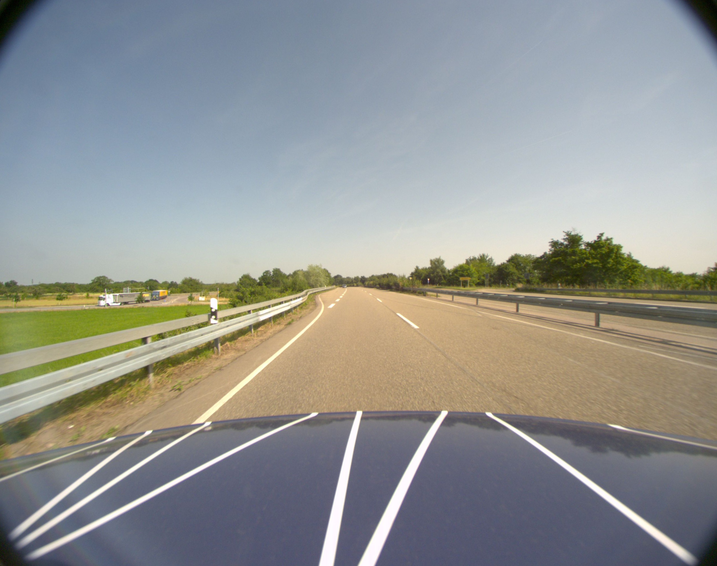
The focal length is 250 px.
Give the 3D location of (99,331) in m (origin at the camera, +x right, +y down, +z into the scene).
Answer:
(-39.46, 6.94, 38.14)

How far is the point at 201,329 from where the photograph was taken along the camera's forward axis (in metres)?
5.38

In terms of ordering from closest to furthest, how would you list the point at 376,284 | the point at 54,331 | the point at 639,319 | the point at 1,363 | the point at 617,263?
1. the point at 639,319
2. the point at 1,363
3. the point at 617,263
4. the point at 54,331
5. the point at 376,284

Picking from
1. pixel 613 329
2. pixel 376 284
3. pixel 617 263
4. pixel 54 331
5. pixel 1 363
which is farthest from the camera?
pixel 376 284

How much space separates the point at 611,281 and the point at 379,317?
33354 millimetres

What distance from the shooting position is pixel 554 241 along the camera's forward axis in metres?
37.1

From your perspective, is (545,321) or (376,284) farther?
(376,284)

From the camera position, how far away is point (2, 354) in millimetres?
25087

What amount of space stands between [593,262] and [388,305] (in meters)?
28.6

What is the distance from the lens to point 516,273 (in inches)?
3081

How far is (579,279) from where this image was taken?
3119cm

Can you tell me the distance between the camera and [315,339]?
7.55 metres

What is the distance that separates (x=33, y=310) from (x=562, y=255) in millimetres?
120358

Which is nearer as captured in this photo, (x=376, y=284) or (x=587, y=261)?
(x=587, y=261)

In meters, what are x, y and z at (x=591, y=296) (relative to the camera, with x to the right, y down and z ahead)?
(21.82, 1.01, 23.72)

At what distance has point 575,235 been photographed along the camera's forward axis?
117 ft

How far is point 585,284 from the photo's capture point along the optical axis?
31634 millimetres

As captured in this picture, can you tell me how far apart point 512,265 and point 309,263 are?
203 ft

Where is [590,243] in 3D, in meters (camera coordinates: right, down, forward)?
(28.78, -5.22, 31.36)

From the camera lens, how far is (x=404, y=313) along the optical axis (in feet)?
42.9

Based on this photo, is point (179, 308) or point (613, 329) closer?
point (613, 329)

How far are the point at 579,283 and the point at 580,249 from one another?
5.57 meters

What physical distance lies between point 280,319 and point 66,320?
221 feet
